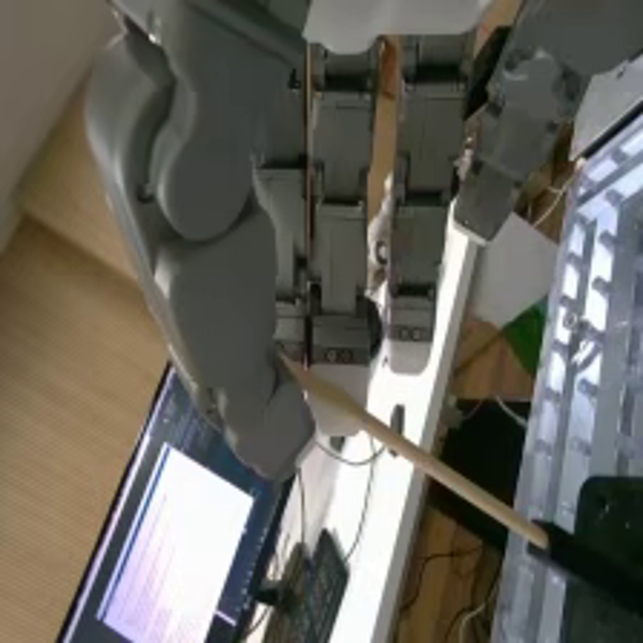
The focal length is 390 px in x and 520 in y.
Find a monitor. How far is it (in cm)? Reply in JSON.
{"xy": [185, 549], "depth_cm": 78.5}
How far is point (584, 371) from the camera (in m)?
0.223
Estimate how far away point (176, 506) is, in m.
0.799
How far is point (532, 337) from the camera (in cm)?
110.5
